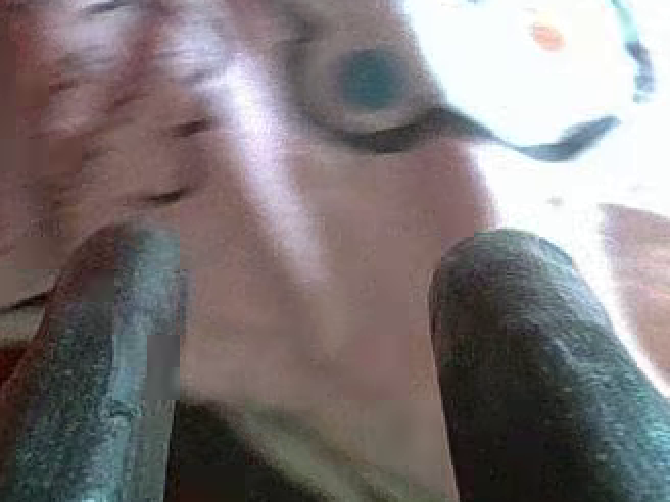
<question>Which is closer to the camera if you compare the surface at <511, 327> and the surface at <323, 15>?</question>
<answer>The surface at <511, 327> is closest.</answer>
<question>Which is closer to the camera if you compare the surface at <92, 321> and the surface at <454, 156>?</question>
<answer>The surface at <92, 321> is closest.</answer>
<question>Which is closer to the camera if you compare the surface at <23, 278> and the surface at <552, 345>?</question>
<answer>The surface at <552, 345> is closest.</answer>
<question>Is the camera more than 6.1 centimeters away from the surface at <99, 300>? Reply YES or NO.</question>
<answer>YES</answer>
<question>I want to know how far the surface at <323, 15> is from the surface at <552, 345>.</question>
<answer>My estimate is 26.4 centimeters.</answer>
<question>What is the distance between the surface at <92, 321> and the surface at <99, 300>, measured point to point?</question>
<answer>My estimate is 0.5 centimeters.</answer>
